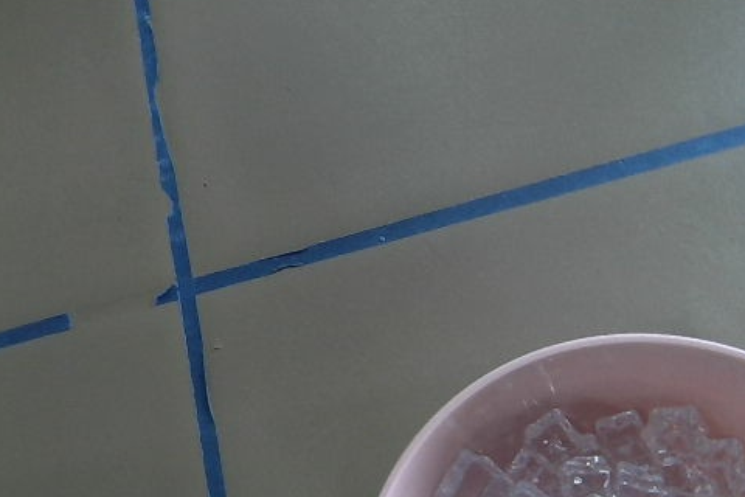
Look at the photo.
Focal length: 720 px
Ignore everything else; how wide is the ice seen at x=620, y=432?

1.7 centimetres.

